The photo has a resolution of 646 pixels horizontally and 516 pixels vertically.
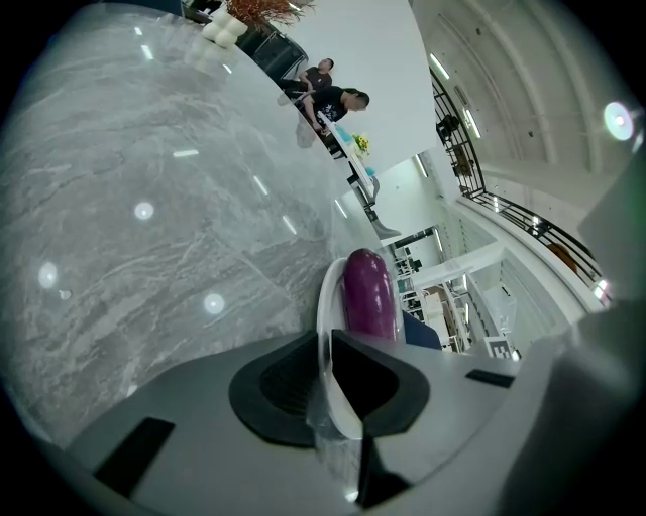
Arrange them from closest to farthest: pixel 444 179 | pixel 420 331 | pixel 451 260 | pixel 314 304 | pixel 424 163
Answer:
pixel 314 304
pixel 420 331
pixel 451 260
pixel 444 179
pixel 424 163

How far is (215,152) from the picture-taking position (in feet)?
0.303

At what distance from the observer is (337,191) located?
0.314 meters

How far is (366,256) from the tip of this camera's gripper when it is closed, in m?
0.070

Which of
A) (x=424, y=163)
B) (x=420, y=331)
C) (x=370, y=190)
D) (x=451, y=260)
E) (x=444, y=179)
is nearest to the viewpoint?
(x=420, y=331)

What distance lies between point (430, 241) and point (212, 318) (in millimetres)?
6502

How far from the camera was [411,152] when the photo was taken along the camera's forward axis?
2138 millimetres

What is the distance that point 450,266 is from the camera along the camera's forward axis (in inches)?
84.37

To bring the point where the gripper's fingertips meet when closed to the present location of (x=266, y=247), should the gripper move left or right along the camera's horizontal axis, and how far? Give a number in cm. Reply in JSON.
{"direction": "left", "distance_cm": 5.1}

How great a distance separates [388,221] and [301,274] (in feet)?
19.042

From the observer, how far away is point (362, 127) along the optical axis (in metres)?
2.084

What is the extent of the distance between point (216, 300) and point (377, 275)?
0.407 feet

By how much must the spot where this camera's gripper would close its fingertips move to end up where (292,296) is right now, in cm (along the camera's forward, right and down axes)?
(0.2, -3.3, -2.3)

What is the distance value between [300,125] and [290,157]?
21.2 centimetres

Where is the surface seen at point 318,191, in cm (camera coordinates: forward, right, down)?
(22.7, -1.1, -10.2)

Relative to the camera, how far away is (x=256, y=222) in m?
0.109

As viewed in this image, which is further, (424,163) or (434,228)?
(434,228)

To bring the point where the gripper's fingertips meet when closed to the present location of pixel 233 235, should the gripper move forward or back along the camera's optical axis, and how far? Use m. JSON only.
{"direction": "back", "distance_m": 0.021}

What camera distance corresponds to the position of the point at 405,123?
1.892 metres

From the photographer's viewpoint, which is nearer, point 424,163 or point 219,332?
point 219,332

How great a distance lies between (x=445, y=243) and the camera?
4.758 m

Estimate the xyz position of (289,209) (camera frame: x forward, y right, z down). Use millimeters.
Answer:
(149, -37, -49)

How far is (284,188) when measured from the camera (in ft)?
0.506

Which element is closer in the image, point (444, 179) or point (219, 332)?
point (219, 332)

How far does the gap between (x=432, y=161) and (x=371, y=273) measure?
469.3 cm

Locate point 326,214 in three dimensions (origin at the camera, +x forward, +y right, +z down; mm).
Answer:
(220, 2, -63)

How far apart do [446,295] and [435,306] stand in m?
0.303
